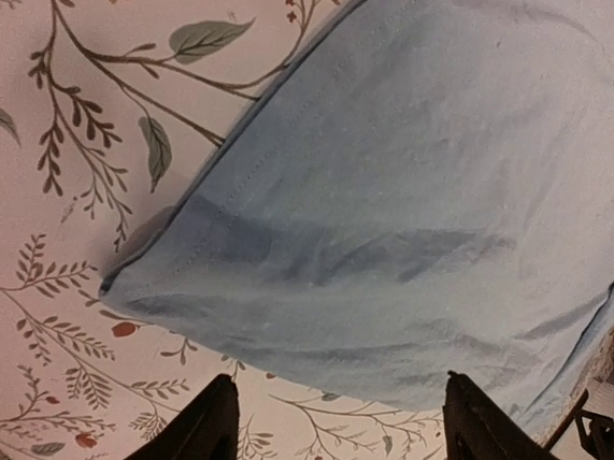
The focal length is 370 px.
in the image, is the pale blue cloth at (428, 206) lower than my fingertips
no

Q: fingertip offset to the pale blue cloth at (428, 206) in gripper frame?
4.6 centimetres right, then 0.4 centimetres up, then 11.3 centimetres forward

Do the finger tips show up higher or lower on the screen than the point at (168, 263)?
lower

